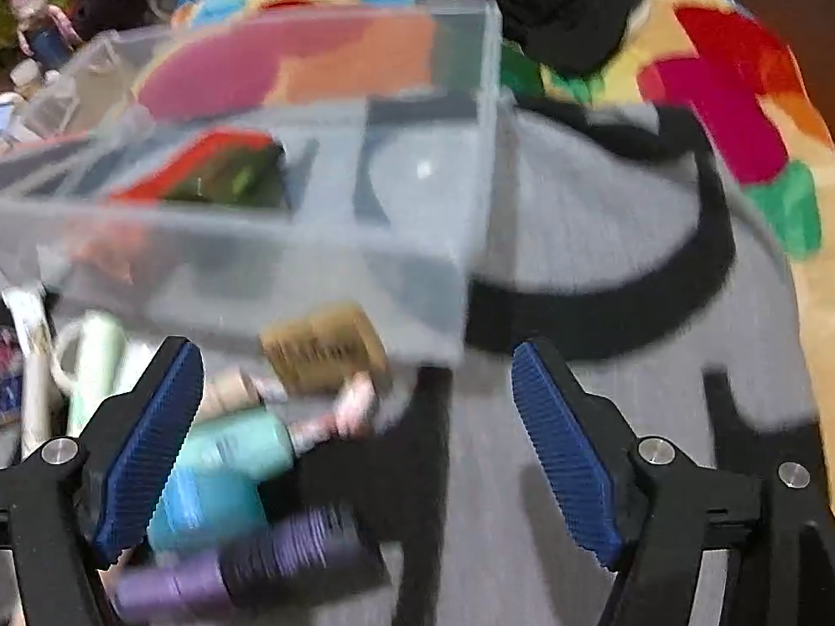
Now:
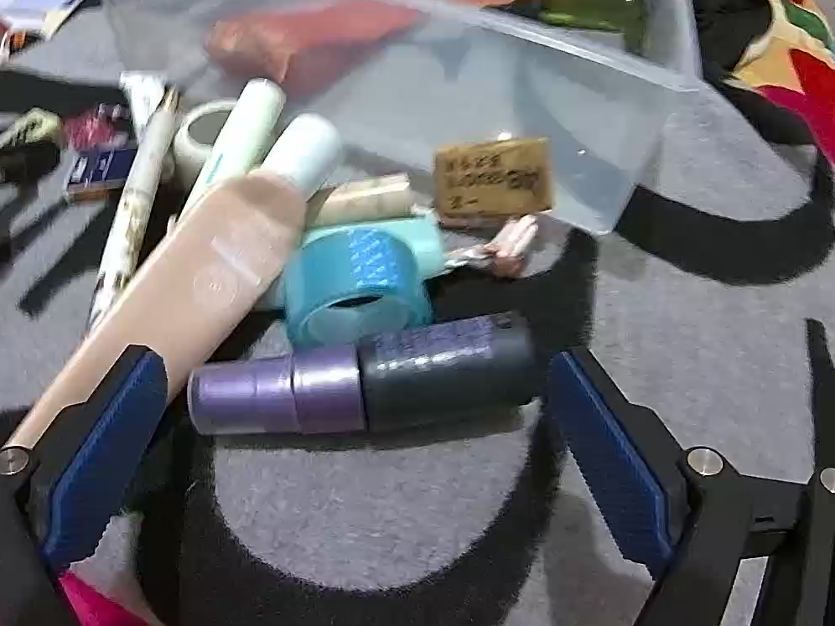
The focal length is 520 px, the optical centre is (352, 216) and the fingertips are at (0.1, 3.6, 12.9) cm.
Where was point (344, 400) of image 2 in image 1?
[219, 601]
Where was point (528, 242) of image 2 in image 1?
[365, 408]
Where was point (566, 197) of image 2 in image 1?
[405, 334]
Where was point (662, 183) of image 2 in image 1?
[520, 268]
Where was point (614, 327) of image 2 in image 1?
[474, 460]
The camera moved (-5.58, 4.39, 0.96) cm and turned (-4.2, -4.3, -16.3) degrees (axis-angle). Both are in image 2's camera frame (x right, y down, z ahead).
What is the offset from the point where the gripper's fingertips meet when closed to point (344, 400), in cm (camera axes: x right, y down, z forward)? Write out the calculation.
Match in image 1: (219, 601)
Lens distortion: too large to triangulate
Depth by eye ~ 11.7 cm
Right of the camera ~ -0.2 cm
Down from the camera ~ 4.3 cm
Offset = (right, down, depth) - fingertips = (-0.2, 4.3, 11.7) - (0.1, 3.6, 12.9) = (-0.3, 0.7, -1.2) cm
If I closed now, would that point be between the fingertips? yes
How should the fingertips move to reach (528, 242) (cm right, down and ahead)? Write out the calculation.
Match in image 1: (365, 408)
Lens distortion: small
Corrected for the turn = (365, 408) rotated by (4.2, 4.3, 16.3) degrees = (355, 368)
Disparity in x = 355 - 528 = -173 px
Pixels from centre = 355 - 352 = 3 px
Depth = (focal length * move right - pixels from centre * move ahead) / disparity = (520 * (-5.58) - 3 * 0.96) / (-173) = (-2901.6 - 2.88) / (-173) = -2904.48 / (-173) = 16.8 cm
Right of the camera ~ 5.9 cm
Down from the camera ~ 0.9 cm
Offset = (right, down, depth) - fingertips = (5.9, 0.9, 16.8) - (0.1, 3.6, 12.9) = (5.8, -2.7, 3.9) cm
If I closed now, would that point be between the fingertips? no
